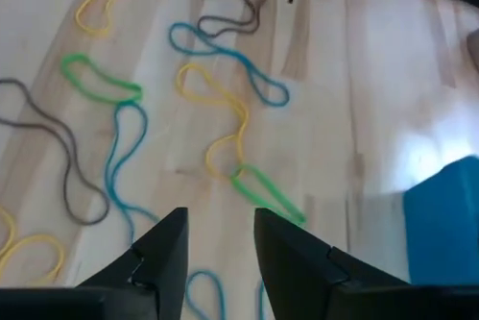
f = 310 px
Q1. What lateral offset separates the blue bin near x=455, y=205 from the gripper's fingertips? Round it.
A1. 20 centimetres to the right

Q2. how far ahead of the gripper tips is the blue bin near x=455, y=205 along its axis
Round it.
A2. approximately 13 centimetres

